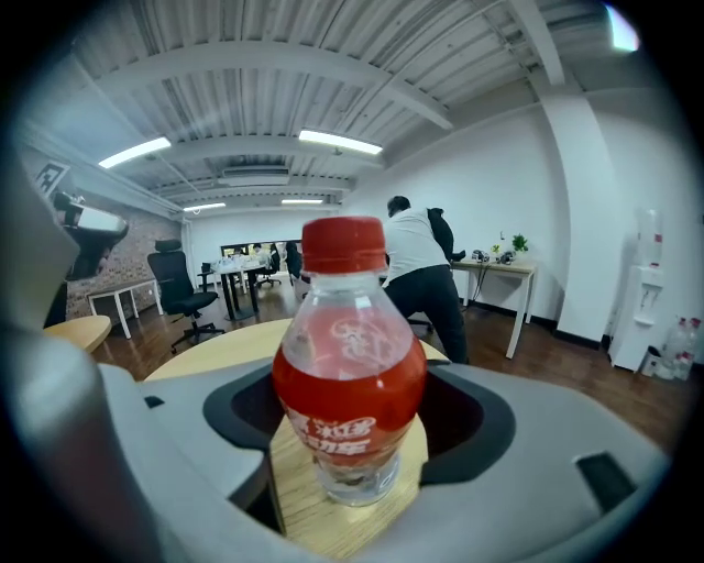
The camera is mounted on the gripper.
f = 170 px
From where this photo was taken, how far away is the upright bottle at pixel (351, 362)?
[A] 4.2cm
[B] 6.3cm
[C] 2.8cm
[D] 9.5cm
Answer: [B] 6.3cm
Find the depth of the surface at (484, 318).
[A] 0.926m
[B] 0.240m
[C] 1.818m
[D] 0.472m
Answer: [C] 1.818m
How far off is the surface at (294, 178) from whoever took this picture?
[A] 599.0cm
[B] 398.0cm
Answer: [B] 398.0cm
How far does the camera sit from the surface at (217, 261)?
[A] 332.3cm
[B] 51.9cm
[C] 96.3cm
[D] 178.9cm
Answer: [D] 178.9cm
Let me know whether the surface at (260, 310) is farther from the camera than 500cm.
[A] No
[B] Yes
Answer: [A] No
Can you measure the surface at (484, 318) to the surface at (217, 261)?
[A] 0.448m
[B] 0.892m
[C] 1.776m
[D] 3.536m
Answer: [D] 3.536m
